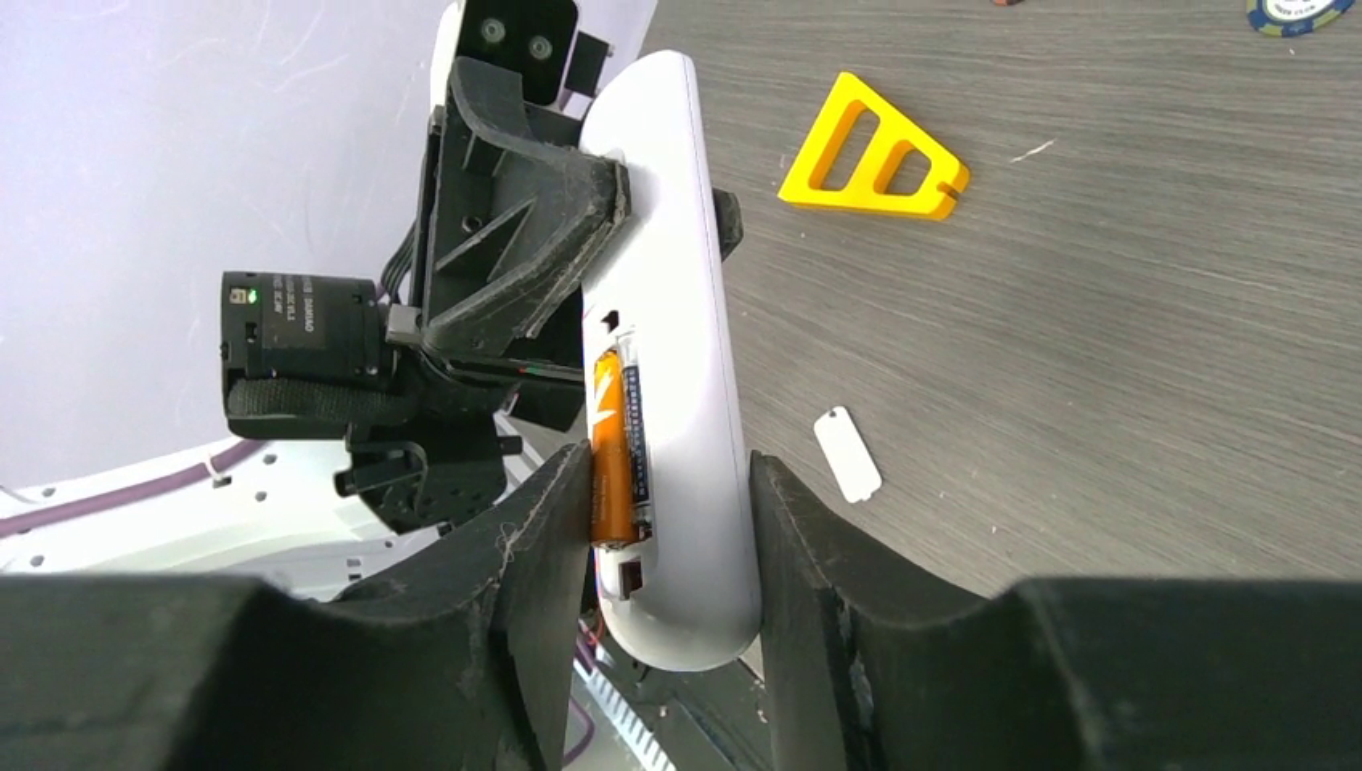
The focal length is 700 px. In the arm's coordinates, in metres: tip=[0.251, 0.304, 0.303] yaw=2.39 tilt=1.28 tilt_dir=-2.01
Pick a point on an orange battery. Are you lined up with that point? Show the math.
Orange battery: pixel (617, 534)
Going straight down, the gripper lands at: (670, 466)
Error right in the image ≈ 0.001 m
Error up in the image ≈ -0.016 m
Image right, in the arm's axes = (cos(yaw), sin(yaw)) = (cos(2.39), sin(2.39)) = (-0.731, 0.683)
Image up, in the arm's axes = (-sin(yaw), cos(yaw)) = (-0.683, -0.731)
Move = error right × image right + error up × image up = 0.001 × (-0.731, 0.683) + (-0.016) × (-0.683, -0.731) = (0.010, 0.012) m
New position = tip + move = (0.251, 0.304) + (0.010, 0.012) = (0.261, 0.316) m
Distance to move = √(0.010² + 0.012²) = 0.016 m
Lined up (within 0.02 m)? 0.016 < 0.02, so yes
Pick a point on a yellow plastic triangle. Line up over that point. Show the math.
Yellow plastic triangle: pixel (900, 137)
Going straight down, the gripper lands at: (670, 466)
Error right in the image ≈ -0.069 m (as if seen from straight overhead; perspective puts the point's pixel right of the landing spot)
Error up in the image ≈ 0.245 m
Image right, in the arm's axes = (cos(yaw), sin(yaw)) = (cos(2.39), sin(2.39)) = (-0.731, 0.683)
Image up, in the arm's axes = (-sin(yaw), cos(yaw)) = (-0.683, -0.731)
Move = error right × image right + error up × image up = -0.069 × (-0.731, 0.683) + 0.245 × (-0.683, -0.731) = (-0.117, -0.226) m
New position = tip + move = (0.251, 0.304) + (-0.117, -0.226) = (0.134, 0.078) m
Distance to move = √((-0.117)² + (-0.226)²) = 0.254 m
Lined up before the move (within 0.02 m)? 0.254 ≥ 0.02, so no
